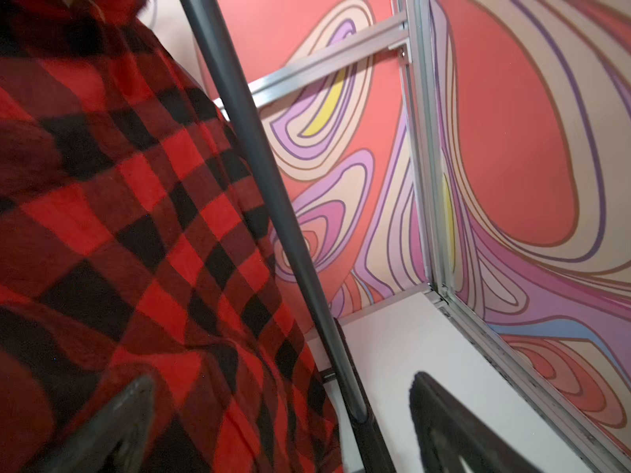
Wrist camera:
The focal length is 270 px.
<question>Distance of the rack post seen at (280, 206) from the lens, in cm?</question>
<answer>22.7 centimetres</answer>
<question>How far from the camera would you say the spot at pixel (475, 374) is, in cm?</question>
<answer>43.2 centimetres</answer>
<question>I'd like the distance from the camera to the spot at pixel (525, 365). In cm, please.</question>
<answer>44.7 centimetres</answer>
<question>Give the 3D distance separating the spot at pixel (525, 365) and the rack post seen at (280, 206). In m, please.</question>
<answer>0.462 metres</answer>
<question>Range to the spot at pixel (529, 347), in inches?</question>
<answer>17.0 inches</answer>
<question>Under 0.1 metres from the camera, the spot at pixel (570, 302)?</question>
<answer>no</answer>
